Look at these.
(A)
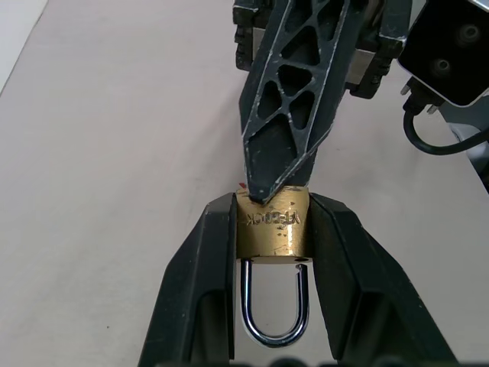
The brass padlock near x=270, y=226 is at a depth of 0.082 m.
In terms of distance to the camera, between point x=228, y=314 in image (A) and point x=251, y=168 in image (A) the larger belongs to point x=251, y=168 in image (A).
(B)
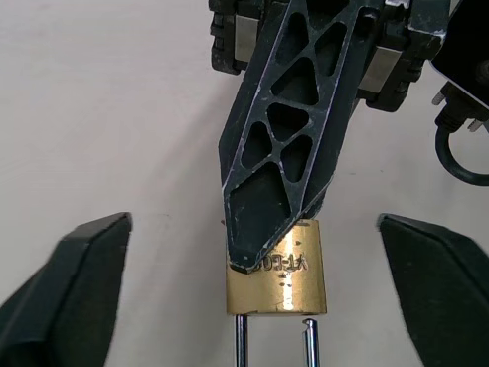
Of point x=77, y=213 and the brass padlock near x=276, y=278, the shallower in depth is the brass padlock near x=276, y=278.
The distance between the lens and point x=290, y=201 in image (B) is 0.085 m.
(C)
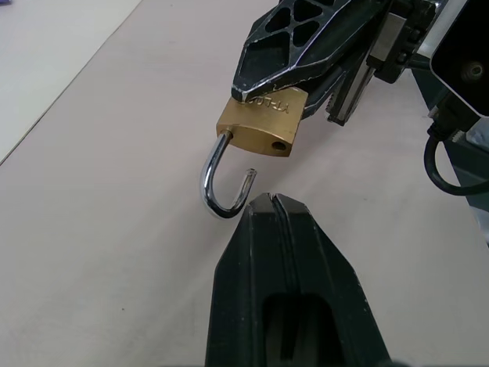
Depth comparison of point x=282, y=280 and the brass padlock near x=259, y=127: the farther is the brass padlock near x=259, y=127.
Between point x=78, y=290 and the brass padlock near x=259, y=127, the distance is 0.140 m.
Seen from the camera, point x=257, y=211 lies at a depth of 0.078 m.
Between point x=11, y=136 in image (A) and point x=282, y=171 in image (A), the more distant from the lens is point x=11, y=136 in image (A).
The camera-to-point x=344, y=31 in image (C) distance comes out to 0.101 m.
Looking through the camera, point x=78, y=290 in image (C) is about 0.165 m away.
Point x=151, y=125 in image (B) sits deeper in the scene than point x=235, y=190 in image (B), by 0.150 m.
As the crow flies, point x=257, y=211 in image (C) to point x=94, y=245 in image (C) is 0.143 m.
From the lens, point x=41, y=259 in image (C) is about 0.172 m away.
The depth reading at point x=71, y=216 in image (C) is 0.192 m.
